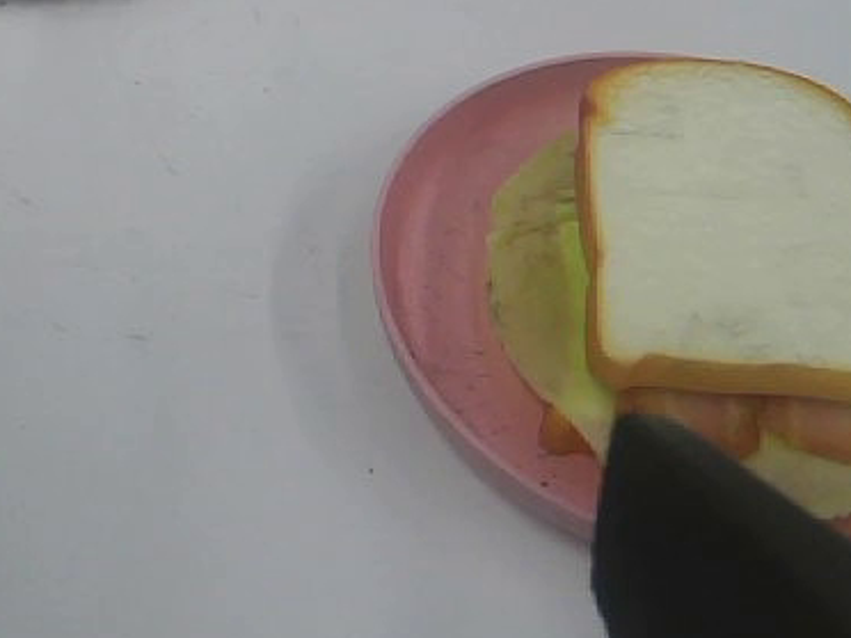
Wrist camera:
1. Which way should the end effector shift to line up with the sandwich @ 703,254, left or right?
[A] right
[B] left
[A]
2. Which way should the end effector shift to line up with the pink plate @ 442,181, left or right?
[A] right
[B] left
[A]
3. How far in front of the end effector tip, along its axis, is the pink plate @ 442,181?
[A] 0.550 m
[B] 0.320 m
[B]
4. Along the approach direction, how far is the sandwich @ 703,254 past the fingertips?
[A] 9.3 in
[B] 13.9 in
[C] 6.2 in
[A]
